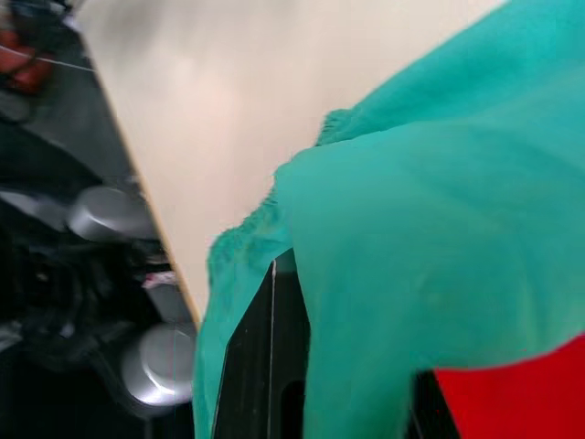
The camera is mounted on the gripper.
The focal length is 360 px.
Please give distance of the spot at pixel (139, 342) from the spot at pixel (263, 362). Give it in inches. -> 15.2 inches.
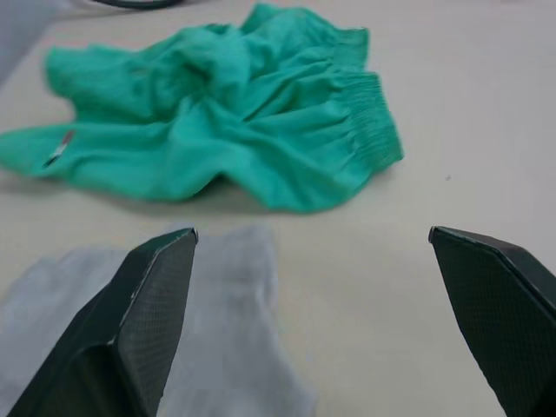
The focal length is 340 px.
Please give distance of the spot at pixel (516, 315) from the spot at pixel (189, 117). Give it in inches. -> 9.9 inches.
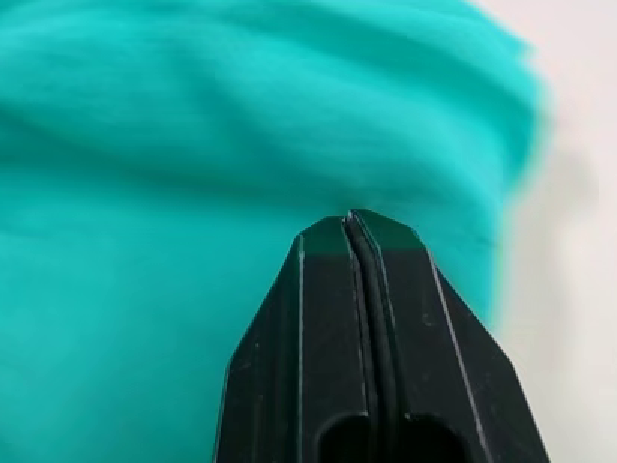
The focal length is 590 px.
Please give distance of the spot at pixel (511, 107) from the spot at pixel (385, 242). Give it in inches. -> 2.1 inches.
